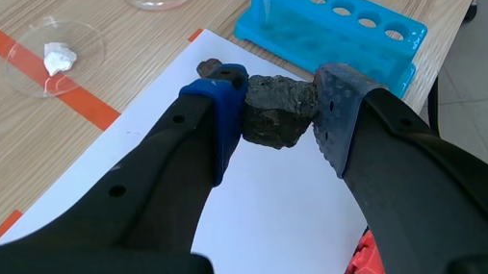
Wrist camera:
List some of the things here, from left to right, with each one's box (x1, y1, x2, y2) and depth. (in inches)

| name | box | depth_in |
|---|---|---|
| clear petri dish | [4, 17, 105, 98] | 13.6 |
| white crumpled piece | [43, 42, 77, 77] | 13.2 |

